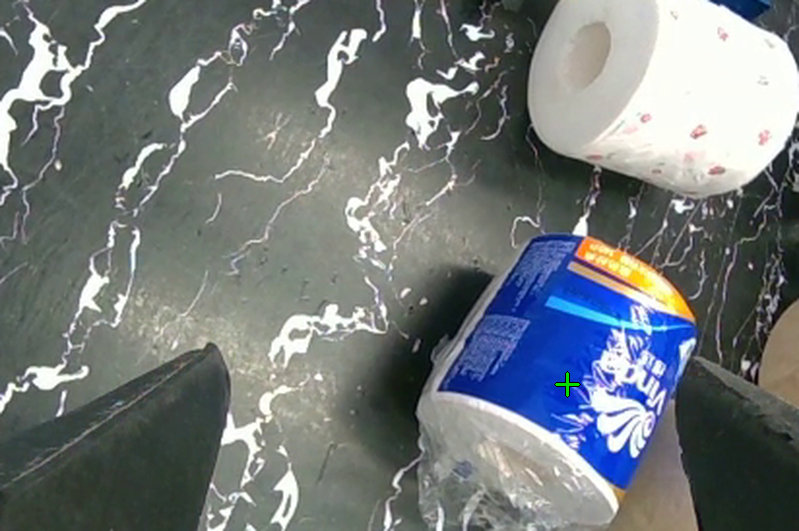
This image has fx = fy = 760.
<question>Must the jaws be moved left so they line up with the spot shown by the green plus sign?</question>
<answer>No.</answer>
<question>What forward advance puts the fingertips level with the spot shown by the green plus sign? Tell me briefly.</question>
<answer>Around 9.2 centimeters forward.</answer>
